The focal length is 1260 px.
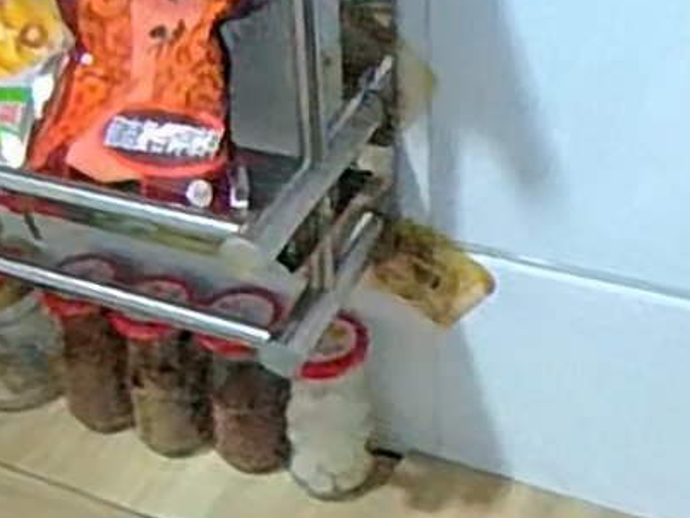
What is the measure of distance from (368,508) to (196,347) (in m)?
0.16

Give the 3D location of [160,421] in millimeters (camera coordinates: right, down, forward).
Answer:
(-132, 116, 894)

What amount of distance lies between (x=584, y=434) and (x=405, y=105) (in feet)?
0.83

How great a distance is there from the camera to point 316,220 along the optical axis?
685 millimetres

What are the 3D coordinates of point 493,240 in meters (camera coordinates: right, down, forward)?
(0.086, -0.010, 0.747)

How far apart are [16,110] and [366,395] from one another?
288mm

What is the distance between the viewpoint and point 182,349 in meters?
0.84

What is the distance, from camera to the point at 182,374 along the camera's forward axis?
0.86 meters

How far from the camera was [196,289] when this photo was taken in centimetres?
82.6

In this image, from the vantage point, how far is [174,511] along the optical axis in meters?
0.88

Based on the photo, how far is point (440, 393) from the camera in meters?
0.82

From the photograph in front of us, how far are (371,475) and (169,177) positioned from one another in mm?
293

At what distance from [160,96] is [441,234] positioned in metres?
0.19

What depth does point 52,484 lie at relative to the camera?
0.91 m

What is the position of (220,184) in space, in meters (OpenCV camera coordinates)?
(-0.066, -0.039, 0.665)

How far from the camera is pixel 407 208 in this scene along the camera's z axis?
75.9 centimetres

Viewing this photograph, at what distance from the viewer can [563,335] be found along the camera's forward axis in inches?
31.11

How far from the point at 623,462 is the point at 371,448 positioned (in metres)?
0.16
